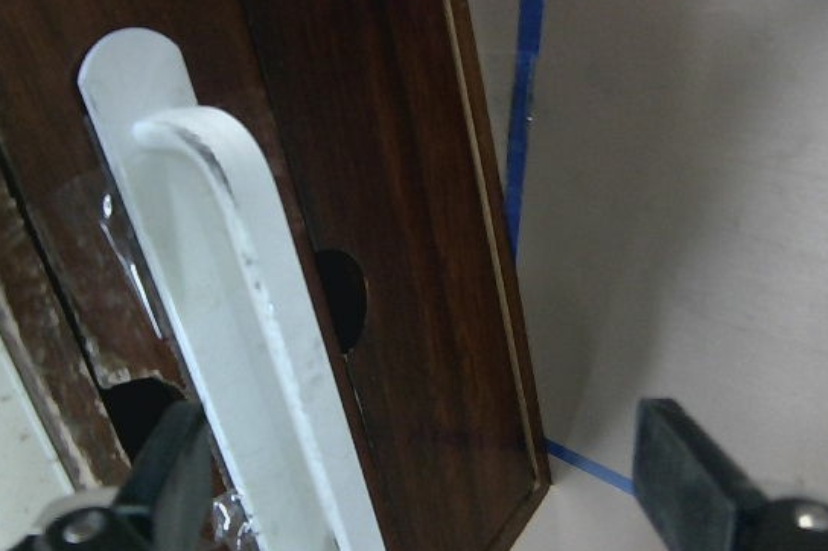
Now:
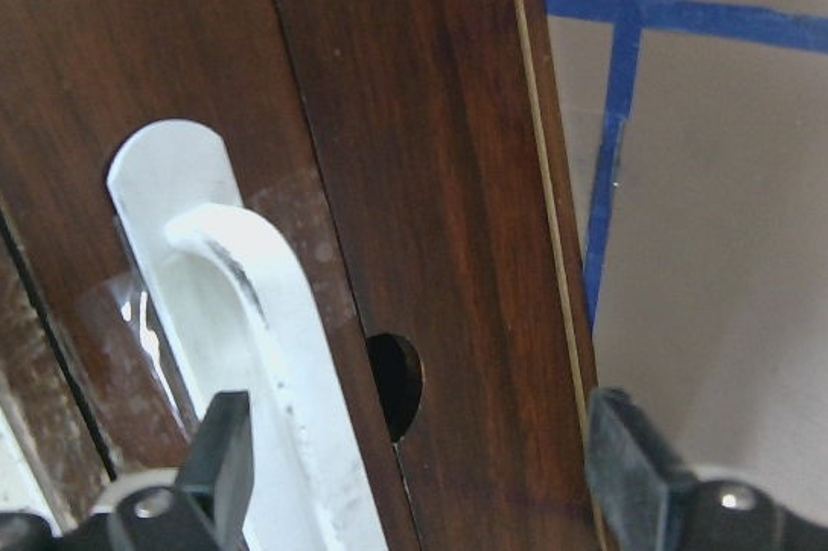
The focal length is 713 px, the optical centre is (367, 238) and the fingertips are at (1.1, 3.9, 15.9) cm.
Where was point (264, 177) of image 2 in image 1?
[217, 91]
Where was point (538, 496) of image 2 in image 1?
[474, 413]
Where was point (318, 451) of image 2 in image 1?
[285, 324]
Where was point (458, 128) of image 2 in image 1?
[389, 62]
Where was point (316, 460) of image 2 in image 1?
[283, 333]
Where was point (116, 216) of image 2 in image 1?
[86, 116]
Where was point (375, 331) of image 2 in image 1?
[322, 246]
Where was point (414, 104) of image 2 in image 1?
[349, 36]
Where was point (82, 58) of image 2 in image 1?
out of view
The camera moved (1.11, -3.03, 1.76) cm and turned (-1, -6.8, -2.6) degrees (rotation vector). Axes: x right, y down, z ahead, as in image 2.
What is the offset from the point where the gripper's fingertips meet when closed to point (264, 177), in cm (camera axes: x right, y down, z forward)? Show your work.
Match in image 1: (217, 91)
Lens distortion: small
Corrected for the turn = (217, 91) rotated by (1, 6.8, 2.6) degrees = (310, 76)
Parallax in y = 76 - 177 = -101 px
Pixels from centre = 76 - 238 = -162 px
Depth = (focal length × move down - pixels from centre × move ahead) / parallax = (713 × (-3.03) - (-162) × 1.76) / (-101) = (-2160.39 - (-285.12)) / (-101) = -1875.27 / (-101) = 18.6 cm
Right of the camera = (x - centre x) × depth / focal length = (264 - 367) × 18.6 / 713 = -2.7 cm
Down from the camera = (y - centre y) × depth / focal length = (177 - 238) × 18.6 / 713 = -1.6 cm
From the fingertips = (right, down, depth) - fingertips = (-2.7, -1.6, 18.6) - (1.1, 3.9, 15.9) = (-3.8, -5.5, 2.7) cm
If I closed now, would that point be between the fingertips? no
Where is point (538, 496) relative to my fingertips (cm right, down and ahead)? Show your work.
Match in image 1: (474, 413)
Lens distortion: small
Corrected for the turn = (474, 413) rotated by (1, 6.8, 2.6) degrees = (554, 411)
Parallax in y = 411 - 496 = -85 px
Pixels from centre = 411 - 238 = 173 px
Depth = (focal length × move down - pixels from centre × move ahead) / parallax = (713 × (-3.03) - 173 × 1.76) / (-85) = (-2160.39 - 304.48) / (-85) = -2464.87 / (-85) = 29.0 cm
Right of the camera = (x - centre x) × depth / focal length = (538 - 367) × 29.0 / 713 = 7.0 cm
Down from the camera = (y - centre y) × depth / focal length = (496 - 238) × 29.0 / 713 = 10.5 cm
From the fingertips = (right, down, depth) - fingertips = (7.0, 10.5, 29.0) - (1.1, 3.9, 15.9) = (5.9, 6.6, 13.1) cm
If I closed now, would that point be between the fingertips? no
